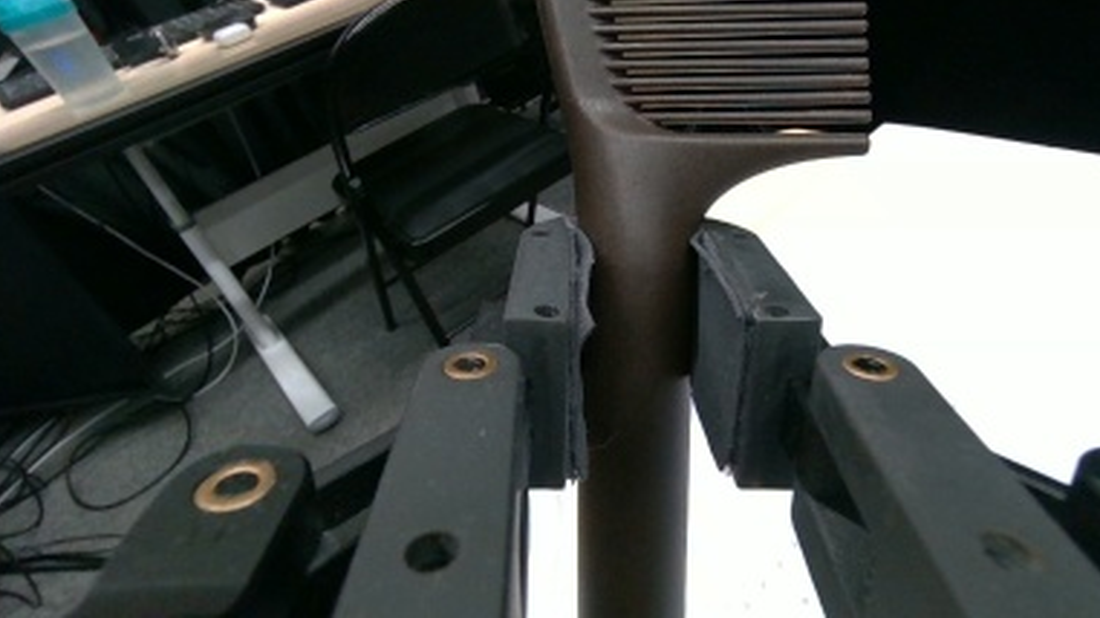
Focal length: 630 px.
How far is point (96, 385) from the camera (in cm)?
135.1
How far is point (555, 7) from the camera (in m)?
0.100
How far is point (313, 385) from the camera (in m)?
1.386
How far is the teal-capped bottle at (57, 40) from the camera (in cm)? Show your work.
True size ≈ 7.6 cm
Edges: (32, 61), (79, 23)
Size in the image = sqrt((79 - 32)^2 + (61 - 23)^2) = 60 px
Distance from the camera = focal length * true size / size in the image = 630 * 7.6 / 60 = 79.8 cm
